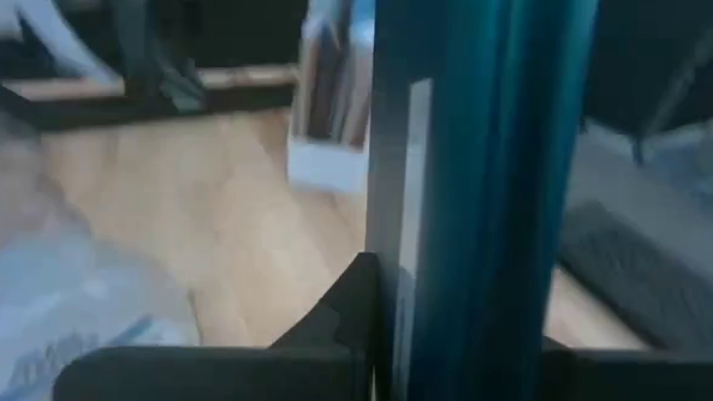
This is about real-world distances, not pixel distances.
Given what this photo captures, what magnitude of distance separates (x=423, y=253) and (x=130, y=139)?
1.866ft

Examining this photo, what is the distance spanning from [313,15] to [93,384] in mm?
433

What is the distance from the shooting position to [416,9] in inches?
2.39

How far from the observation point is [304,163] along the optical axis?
46.2 cm

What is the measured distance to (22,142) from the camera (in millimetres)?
487

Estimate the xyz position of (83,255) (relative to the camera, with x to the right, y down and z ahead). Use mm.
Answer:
(-139, 28, 195)

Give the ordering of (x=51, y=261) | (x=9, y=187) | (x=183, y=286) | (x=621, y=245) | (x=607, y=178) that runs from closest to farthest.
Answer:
1. (x=51, y=261)
2. (x=183, y=286)
3. (x=9, y=187)
4. (x=621, y=245)
5. (x=607, y=178)

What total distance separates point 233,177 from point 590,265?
0.417 metres

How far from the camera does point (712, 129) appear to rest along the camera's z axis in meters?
2.197

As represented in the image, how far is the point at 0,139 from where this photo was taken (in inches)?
19.10

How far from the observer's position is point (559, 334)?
35.1 cm

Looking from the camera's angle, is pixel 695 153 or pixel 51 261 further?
pixel 695 153

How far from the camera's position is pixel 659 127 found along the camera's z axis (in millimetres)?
2313

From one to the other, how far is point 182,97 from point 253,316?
396 millimetres

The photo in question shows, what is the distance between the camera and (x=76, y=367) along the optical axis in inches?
1.37

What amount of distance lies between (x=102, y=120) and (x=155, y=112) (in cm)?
6.9

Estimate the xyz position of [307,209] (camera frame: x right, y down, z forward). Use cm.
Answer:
(-5.7, 1.0, 44.7)

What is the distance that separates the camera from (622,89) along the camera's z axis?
234.8 centimetres

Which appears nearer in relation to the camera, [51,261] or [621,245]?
[51,261]

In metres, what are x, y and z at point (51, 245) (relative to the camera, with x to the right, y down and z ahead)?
(-0.152, 0.022, 0.190)

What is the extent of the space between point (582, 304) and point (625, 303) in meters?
0.040

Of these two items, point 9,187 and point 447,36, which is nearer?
point 447,36

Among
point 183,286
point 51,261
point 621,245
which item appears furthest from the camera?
point 621,245
